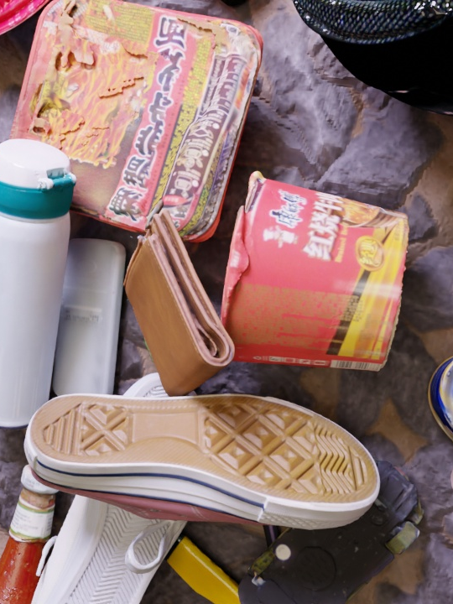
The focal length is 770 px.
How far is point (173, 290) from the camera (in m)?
0.511
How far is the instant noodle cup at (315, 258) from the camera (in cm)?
53.1
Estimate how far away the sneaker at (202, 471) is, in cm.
54.0
